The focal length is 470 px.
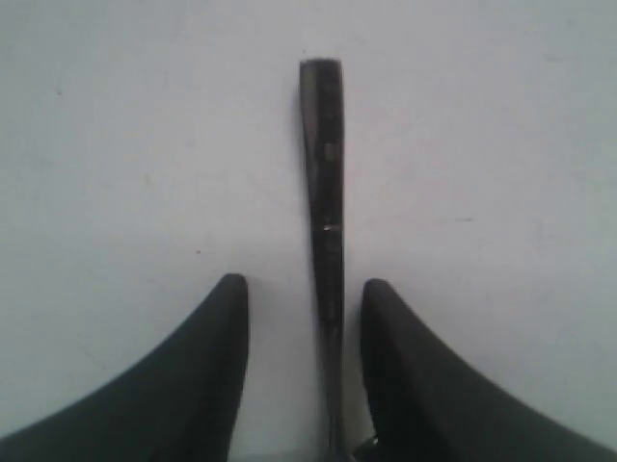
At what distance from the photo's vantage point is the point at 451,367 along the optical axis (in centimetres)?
8.1

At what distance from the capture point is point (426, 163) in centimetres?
12.0

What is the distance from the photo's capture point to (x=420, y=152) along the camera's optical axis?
12.0cm

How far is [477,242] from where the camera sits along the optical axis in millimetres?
124

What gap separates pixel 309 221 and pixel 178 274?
0.037 meters

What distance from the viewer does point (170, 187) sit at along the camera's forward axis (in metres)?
0.120

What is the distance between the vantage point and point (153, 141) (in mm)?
118

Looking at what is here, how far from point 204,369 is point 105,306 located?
0.059 metres

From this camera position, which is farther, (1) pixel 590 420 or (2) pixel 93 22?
(1) pixel 590 420

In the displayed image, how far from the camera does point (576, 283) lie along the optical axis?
0.127m

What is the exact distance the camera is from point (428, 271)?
0.125 meters

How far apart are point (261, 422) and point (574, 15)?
131mm

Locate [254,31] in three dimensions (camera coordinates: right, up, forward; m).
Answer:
(-0.013, 0.043, 0.114)

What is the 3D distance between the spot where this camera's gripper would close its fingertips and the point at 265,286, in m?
0.017

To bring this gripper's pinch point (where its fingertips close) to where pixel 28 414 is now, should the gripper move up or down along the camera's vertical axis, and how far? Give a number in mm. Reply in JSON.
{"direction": "down", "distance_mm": 23}

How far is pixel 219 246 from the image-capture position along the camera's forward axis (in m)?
0.123

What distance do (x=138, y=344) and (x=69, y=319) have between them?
0.061 feet

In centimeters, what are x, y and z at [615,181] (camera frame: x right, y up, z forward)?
(8.0, 0.8, 12.4)

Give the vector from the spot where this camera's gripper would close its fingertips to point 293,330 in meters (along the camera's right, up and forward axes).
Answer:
(-0.003, 0.000, 0.008)

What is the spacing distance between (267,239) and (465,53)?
67mm

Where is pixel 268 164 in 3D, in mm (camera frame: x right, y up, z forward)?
(-10, 12, 120)

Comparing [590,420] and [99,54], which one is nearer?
[99,54]

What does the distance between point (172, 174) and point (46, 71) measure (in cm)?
3.7

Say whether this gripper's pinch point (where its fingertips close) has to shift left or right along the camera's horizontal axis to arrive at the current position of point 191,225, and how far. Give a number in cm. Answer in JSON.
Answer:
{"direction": "left", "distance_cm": 2.9}

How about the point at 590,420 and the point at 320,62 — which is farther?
the point at 590,420
